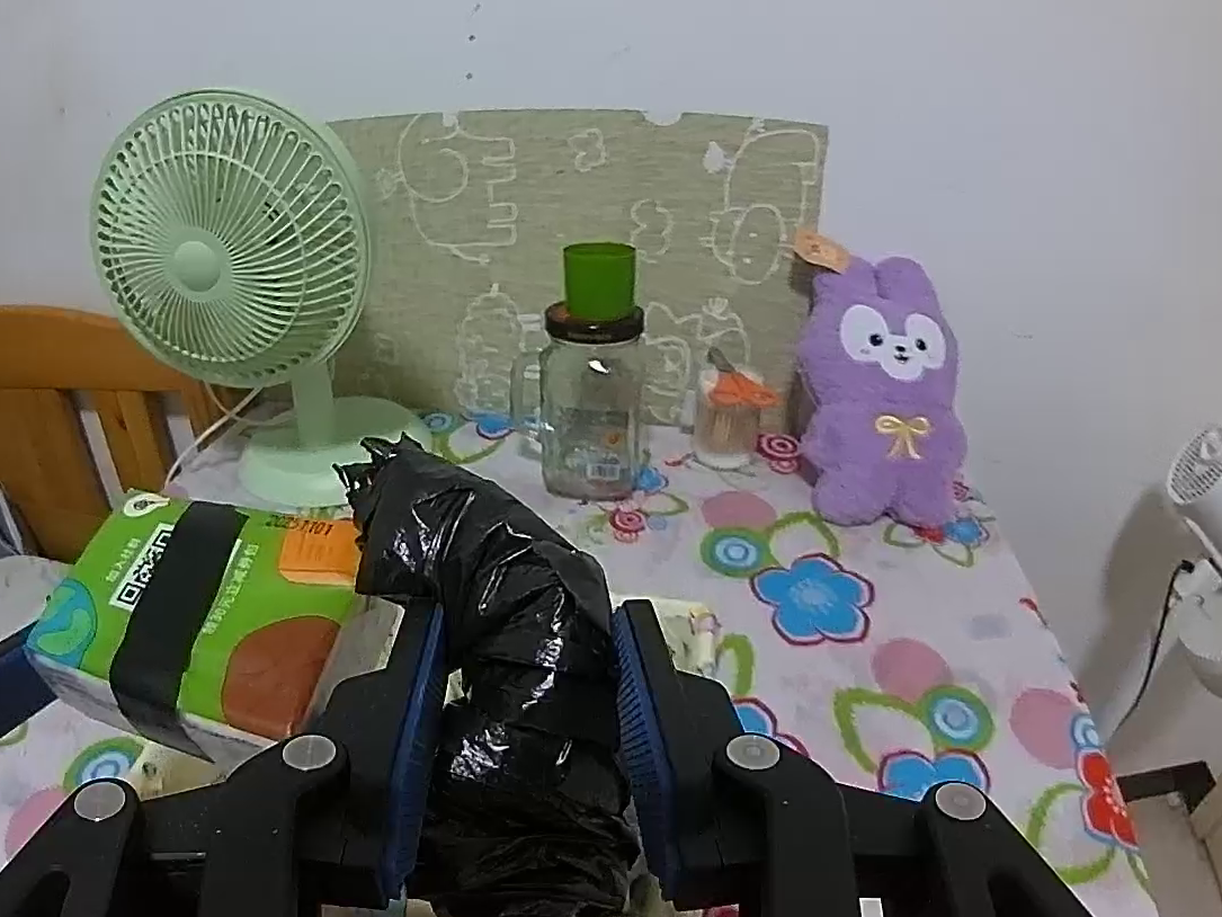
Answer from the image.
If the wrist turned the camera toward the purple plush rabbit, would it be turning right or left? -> right
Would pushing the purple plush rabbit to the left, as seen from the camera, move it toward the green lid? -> yes
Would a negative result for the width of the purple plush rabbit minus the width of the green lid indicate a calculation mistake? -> yes
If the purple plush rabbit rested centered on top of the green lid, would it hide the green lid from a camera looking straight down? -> yes
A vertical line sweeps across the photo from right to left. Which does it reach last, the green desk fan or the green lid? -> the green desk fan
